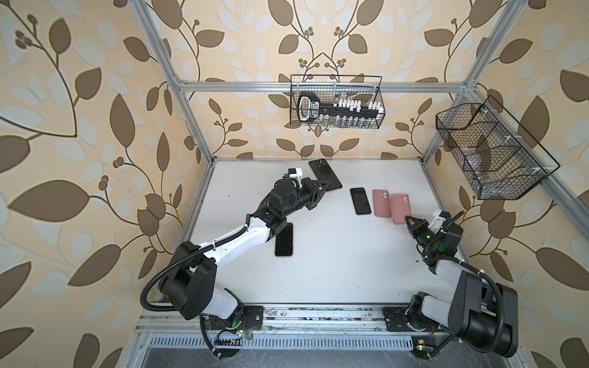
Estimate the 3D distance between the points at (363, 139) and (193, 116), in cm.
83.8
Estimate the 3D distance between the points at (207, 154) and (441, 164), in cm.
122.6
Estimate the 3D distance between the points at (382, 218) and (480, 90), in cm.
63.6
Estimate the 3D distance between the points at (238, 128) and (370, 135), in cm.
66.0
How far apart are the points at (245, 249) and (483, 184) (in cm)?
67.5
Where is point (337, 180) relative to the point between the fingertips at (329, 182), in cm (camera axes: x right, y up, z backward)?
2.9, 0.7, -1.4
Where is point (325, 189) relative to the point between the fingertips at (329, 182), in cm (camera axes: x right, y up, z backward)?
-1.9, -2.2, 3.7
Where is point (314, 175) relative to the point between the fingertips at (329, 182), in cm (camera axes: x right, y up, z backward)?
-5.1, 2.5, -1.6
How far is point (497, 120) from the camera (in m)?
0.759
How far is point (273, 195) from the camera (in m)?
0.598
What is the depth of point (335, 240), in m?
0.935
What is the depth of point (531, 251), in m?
0.681
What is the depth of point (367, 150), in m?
1.217
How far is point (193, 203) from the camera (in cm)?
111.2
